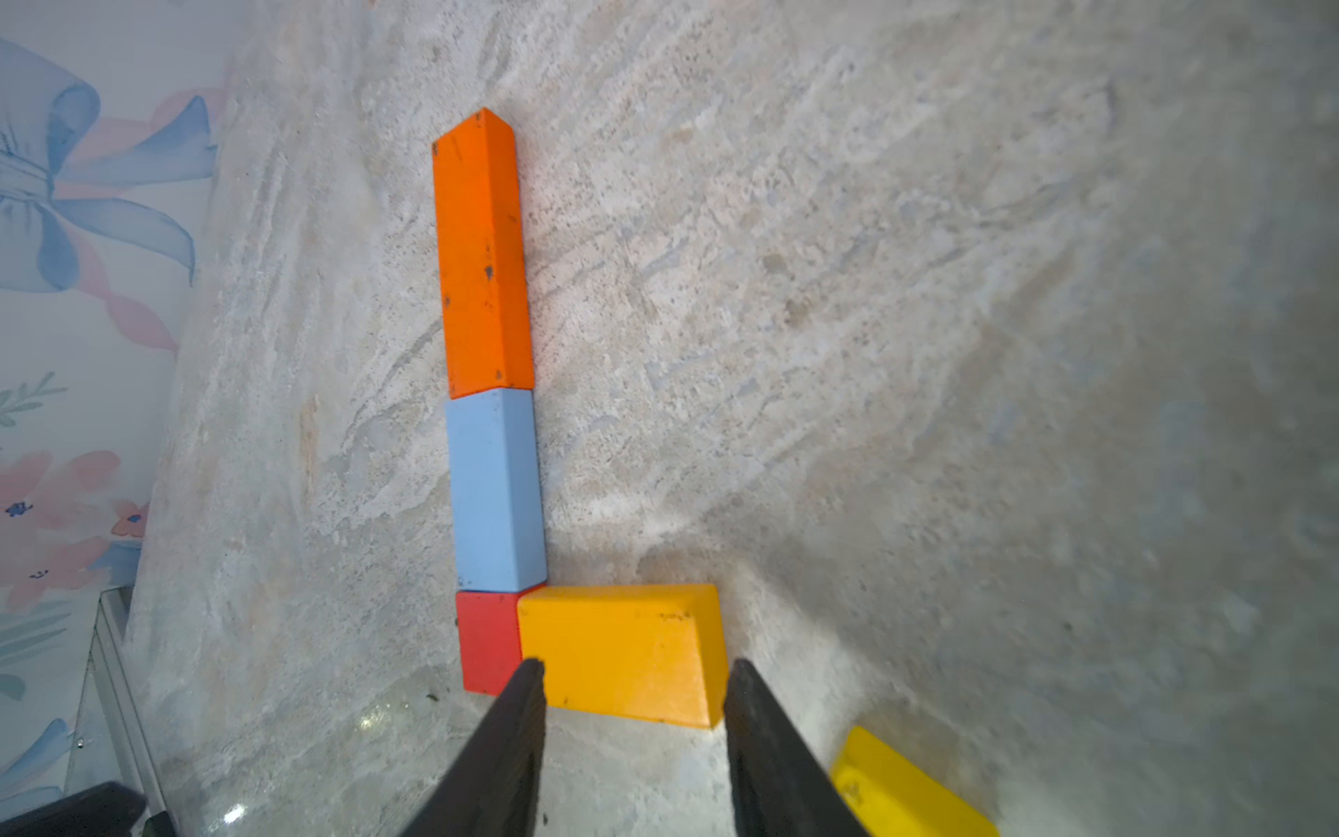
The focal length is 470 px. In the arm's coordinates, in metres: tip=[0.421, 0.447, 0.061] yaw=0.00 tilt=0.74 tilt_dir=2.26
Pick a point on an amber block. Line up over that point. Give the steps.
Amber block: at (622, 653)
Where the gripper would land: (687, 649)
Gap right in the image ≈ -0.019 m
Gap up in the image ≈ -0.005 m
Image right, in the arm's axes = (cos(yaw), sin(yaw)) = (cos(0.00), sin(0.00)) = (1.000, 0.000)
Image up, in the arm's axes = (-sin(yaw), cos(yaw)) = (0.000, 1.000)
Move = gap right × image right + gap up × image up = -0.019 × (1.000, 0.000) + (-0.005) × (0.000, 1.000) = (-0.019, -0.005) m
Target = tip + move = (0.421, 0.447) + (-0.019, -0.005) = (0.402, 0.442) m
Distance to move = √((-0.019)² + (-0.005)²) = 0.01965 m
Lined up before the move (within 0.02 m)? 0.01965 < 0.02, so yes
